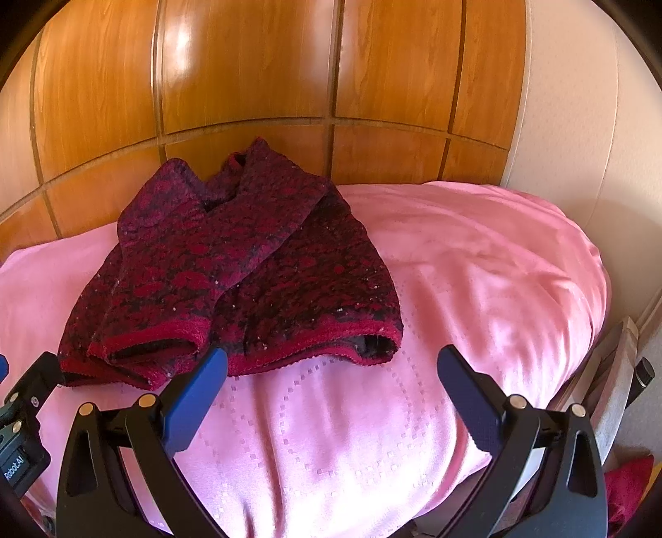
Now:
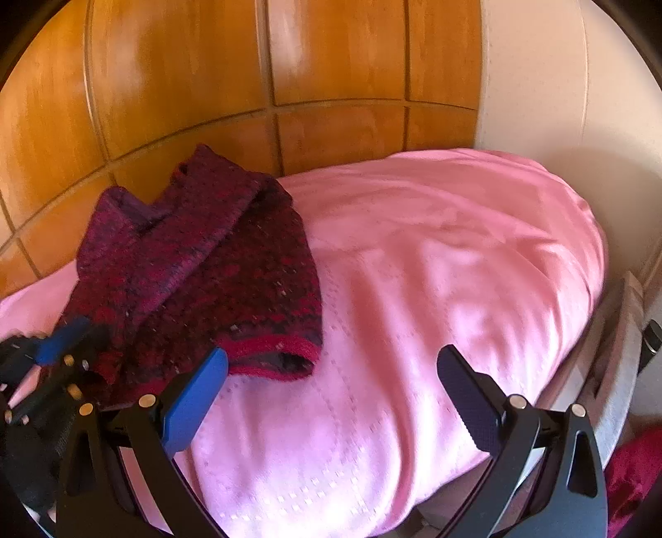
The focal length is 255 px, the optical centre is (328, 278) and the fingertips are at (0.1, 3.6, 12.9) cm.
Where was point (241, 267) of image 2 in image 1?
[318, 261]
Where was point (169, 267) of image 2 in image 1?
[248, 248]
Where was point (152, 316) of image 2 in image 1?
[228, 293]
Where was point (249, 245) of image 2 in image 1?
[322, 242]
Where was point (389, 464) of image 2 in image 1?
[449, 440]
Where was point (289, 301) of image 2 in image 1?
[381, 295]
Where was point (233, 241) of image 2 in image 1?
[304, 236]
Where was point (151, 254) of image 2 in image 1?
[221, 232]
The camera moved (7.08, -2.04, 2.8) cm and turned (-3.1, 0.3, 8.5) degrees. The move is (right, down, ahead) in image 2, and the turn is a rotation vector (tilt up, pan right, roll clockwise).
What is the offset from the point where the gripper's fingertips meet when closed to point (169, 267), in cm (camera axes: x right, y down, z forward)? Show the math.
Same point in image 1: (248, 248)
Lens distortion: too large to triangulate
Estimated depth ≈ 21.5 cm
Right of the camera ≈ -15.6 cm
Down from the camera ≈ -1.1 cm
Offset = (right, down, depth) - fingertips = (-15.6, -1.1, 21.5) - (0.1, 3.6, 12.9) = (-15.7, -4.7, 8.6) cm
Between the fingers? no
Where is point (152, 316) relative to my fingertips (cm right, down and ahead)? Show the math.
Same point in image 1: (228, 293)
Lens distortion: too large to triangulate
Estimated depth ≈ 19.0 cm
Right of the camera ≈ -16.0 cm
Down from the camera ≈ 3.4 cm
Offset = (right, down, depth) - fingertips = (-16.0, 3.4, 19.0) - (0.1, 3.6, 12.9) = (-16.1, -0.2, 6.1) cm
Between the fingers? no
